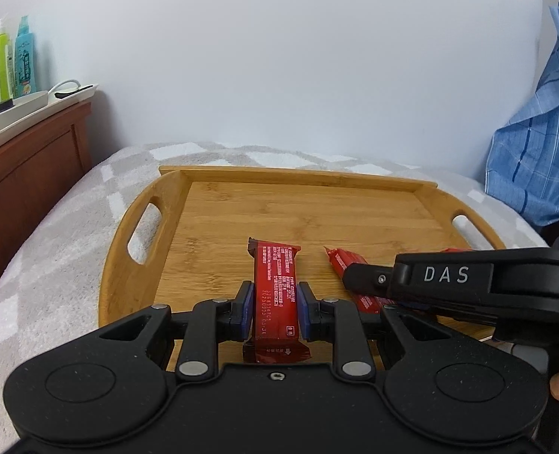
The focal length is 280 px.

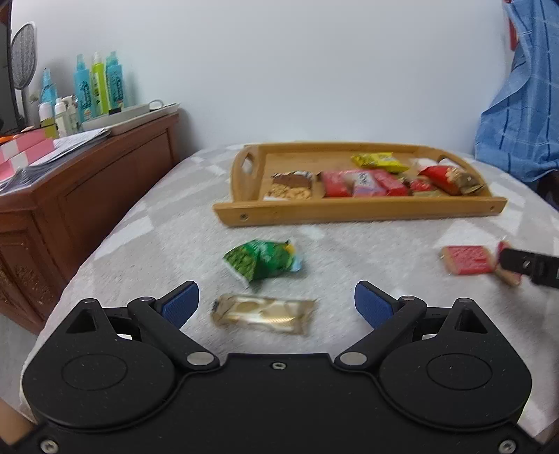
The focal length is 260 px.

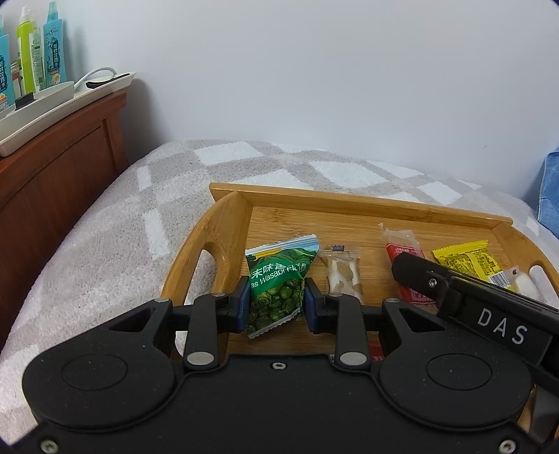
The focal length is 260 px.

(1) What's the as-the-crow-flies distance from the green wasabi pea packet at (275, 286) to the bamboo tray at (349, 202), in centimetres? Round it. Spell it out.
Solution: Thirteen centimetres
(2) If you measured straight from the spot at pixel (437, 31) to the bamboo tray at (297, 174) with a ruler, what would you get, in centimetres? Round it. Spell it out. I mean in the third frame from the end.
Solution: Forty-five centimetres
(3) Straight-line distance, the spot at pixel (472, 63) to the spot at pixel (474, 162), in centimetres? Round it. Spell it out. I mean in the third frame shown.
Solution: Twenty centimetres
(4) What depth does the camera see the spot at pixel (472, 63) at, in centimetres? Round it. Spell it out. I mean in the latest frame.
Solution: Thirty centimetres
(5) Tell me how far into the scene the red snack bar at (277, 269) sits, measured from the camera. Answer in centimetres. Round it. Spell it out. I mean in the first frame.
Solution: Sixteen centimetres
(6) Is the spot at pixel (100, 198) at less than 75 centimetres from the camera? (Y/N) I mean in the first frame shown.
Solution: Y
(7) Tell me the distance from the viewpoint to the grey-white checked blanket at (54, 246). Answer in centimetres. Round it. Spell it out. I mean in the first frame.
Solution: Twenty-three centimetres
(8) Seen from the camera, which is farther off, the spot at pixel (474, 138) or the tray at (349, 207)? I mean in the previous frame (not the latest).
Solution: The spot at pixel (474, 138)
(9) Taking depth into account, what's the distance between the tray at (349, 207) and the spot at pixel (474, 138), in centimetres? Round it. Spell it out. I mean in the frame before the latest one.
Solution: Seventy-one centimetres
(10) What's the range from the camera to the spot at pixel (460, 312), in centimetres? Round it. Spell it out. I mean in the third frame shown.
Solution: Eight centimetres
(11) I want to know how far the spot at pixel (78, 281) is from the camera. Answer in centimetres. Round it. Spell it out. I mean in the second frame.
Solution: Twenty-three centimetres
